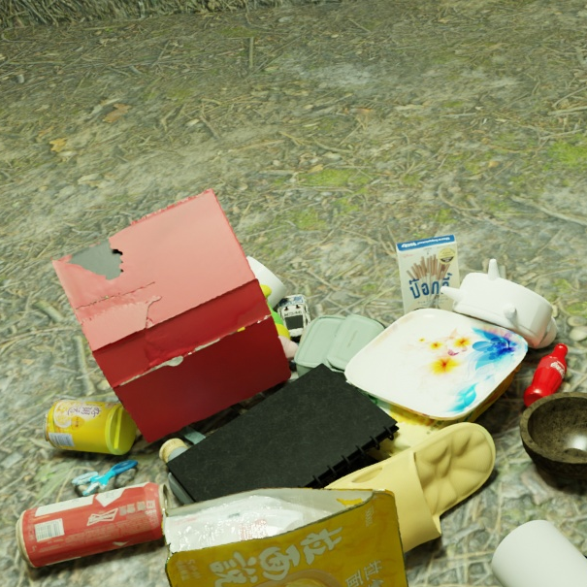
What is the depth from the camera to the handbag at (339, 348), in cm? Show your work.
Opposite edges: (300, 337), (382, 331)
Real size across the line of sight ≈ 11.2 cm
Apparent size = √((382 − 300)² + (337 − 331)²) = 82 px
Focal length ≈ 890 px
Depth = focal length × real size / apparent size = 890 × 11.2 / 82 = 121.6 cm
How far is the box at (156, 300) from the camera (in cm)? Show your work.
Opposite edges: (131, 222), (219, 412)
Real size across the line of sight ≈ 25.2 cm
Apparent size = √((219 − 131)² + (412 − 222)²) = 209 px
Depth = focal length × real size / apparent size = 890 × 25.2 / 209 = 107.3 cm
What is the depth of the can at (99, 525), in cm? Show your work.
Opposite edges: (20, 542), (164, 507)
Real size across the line of sight ≈ 17.0 cm
Apparent size = √((164 − 20)² + (542 − 507)²) = 148 px
Depth = focal length × real size / apparent size = 890 × 17.0 / 148 = 102.2 cm
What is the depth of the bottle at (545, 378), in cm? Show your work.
Opposite edges: (559, 342), (527, 406)
Real size across the line of sight ≈ 9.2 cm
Apparent size = √((559 − 527)² + (406 − 342)²) = 72 px
Depth = focal length × real size / apparent size = 890 × 9.2 / 72 = 113.7 cm
